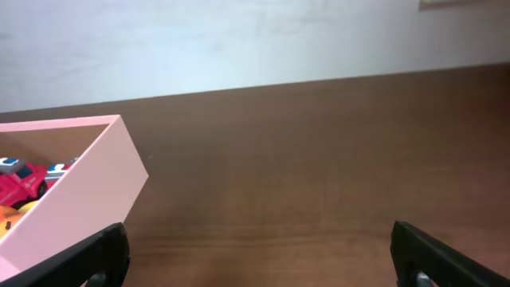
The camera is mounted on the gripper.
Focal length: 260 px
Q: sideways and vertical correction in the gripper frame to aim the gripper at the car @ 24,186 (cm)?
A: To center the car @ 24,186 on the tool axis, the gripper moves 28.7 centimetres to the left and 11.2 centimetres down.
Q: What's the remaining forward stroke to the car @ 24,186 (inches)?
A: 7.7 inches ahead.
